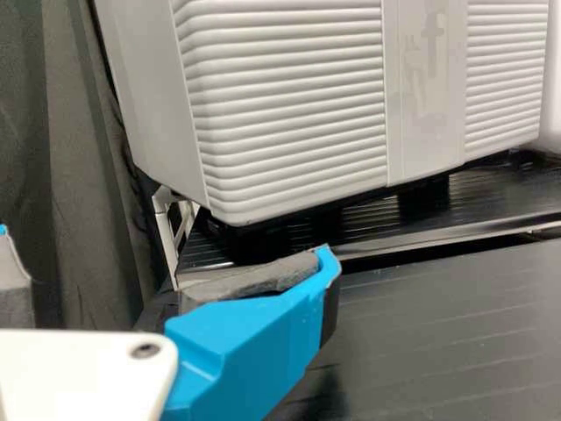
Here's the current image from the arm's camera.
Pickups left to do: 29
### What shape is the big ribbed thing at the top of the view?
It is boxy, with rounded corners and horizontal ridges along its side.

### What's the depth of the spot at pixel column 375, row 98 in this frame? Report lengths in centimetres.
about 30.2cm

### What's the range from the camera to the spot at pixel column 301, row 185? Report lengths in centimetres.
about 29.7cm

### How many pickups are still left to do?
29 pickups

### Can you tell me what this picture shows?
A blue and white gripper with grey pads reaches over a dark, grooved surface, with a large pale ribbed case resting behind it and dark fabric hanging on the left.

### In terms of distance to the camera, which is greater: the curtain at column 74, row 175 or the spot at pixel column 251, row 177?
the curtain at column 74, row 175

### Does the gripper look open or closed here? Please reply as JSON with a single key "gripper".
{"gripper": "open"}

